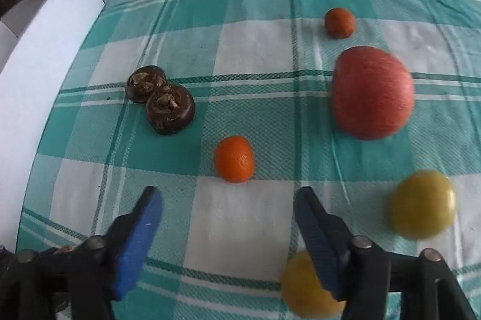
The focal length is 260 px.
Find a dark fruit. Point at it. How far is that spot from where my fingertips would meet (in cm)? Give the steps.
Where the fingertips would meet: pixel (228, 196), depth ≈ 12.9 cm
Dark fruit: pixel (146, 79), depth ≈ 24.5 cm
Ahead = object depth - fingertip depth = 24.5 - 12.9 = 11.6 cm
Right of the fingertips ≈ -8.0 cm
Down from the fingertips ≈ -8.1 cm
Straight-line distance = sqrt(ahead^2 + right^2 + down^2) = sqrt(11.6^2 + (-8.0)^2 + (-8.1)^2) = 16.3 cm
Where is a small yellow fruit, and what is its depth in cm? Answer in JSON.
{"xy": [305, 297], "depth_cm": 11.4}
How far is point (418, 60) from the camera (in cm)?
19.7
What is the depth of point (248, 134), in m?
0.213
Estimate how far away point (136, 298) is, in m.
0.171
